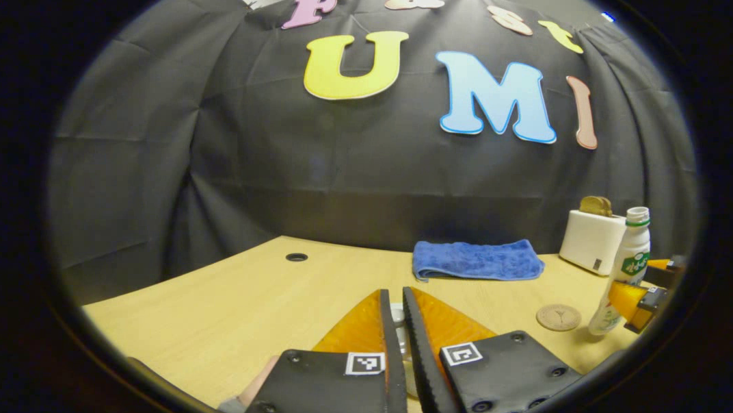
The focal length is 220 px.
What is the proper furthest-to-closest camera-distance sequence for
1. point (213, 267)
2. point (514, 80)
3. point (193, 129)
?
point (193, 129)
point (514, 80)
point (213, 267)

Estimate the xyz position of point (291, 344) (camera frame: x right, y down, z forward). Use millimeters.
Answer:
(-97, 206, 218)

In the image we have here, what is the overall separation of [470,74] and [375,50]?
330mm

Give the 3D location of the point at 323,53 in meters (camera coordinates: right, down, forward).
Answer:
(-0.158, -0.610, 0.578)

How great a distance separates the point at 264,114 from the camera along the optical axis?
0.605 meters

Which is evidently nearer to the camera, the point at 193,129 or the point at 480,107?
the point at 480,107

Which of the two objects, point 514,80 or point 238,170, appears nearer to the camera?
point 514,80

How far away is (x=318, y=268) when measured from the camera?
491mm

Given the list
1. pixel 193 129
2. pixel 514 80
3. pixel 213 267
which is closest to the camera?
pixel 213 267

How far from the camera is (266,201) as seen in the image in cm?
67.8

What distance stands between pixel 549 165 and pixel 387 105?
51.9 cm

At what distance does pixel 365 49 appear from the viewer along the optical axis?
559 millimetres

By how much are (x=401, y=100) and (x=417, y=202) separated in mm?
336

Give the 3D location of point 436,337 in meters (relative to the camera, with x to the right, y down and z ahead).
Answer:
(0.032, 0.069, 0.080)

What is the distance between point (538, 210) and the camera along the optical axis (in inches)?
19.03

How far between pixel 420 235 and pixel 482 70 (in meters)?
0.608

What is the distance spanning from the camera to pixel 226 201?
68.9cm

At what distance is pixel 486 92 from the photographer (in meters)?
0.469

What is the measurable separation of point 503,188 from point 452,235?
21.2 cm

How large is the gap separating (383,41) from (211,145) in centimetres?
75.3

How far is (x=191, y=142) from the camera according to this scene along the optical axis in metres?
0.617

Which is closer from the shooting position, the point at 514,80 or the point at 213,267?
the point at 213,267

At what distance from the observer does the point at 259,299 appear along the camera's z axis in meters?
0.314
